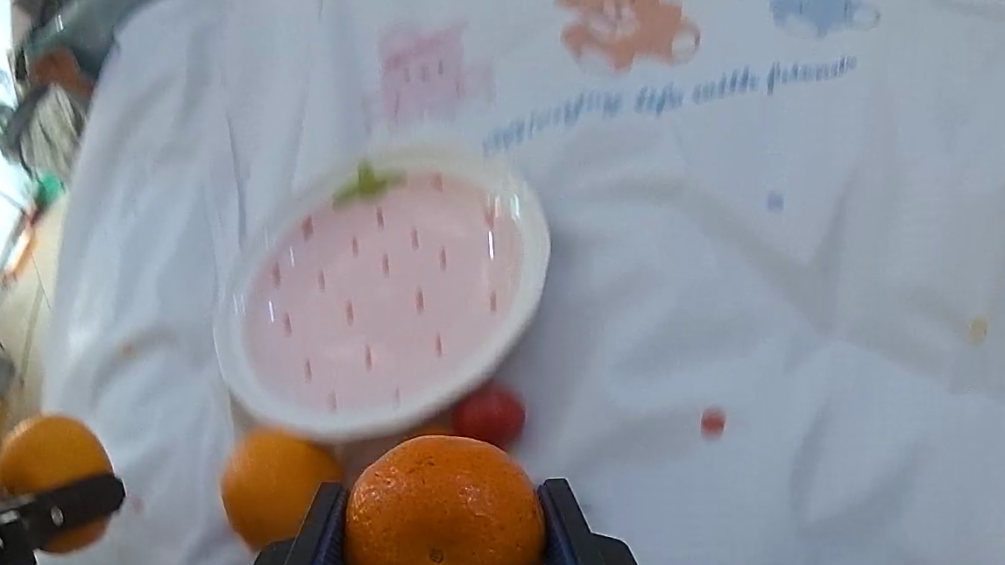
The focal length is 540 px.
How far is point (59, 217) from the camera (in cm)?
190.4
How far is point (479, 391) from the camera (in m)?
0.245
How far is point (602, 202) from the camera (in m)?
0.281
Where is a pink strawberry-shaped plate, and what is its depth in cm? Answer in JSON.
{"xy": [394, 284], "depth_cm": 31.8}
